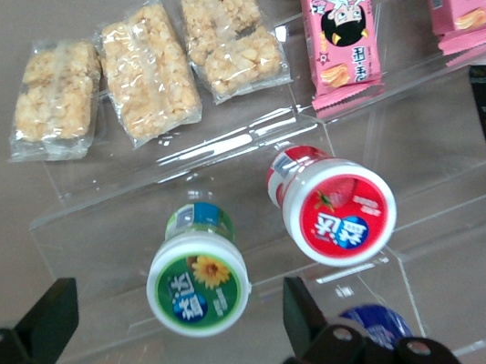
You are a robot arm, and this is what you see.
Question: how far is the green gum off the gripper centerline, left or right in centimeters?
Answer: 0.5 centimetres to the right

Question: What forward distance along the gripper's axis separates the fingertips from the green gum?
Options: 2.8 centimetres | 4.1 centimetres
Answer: 2.8 centimetres

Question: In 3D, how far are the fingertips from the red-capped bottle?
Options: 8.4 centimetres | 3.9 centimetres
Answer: 8.4 centimetres

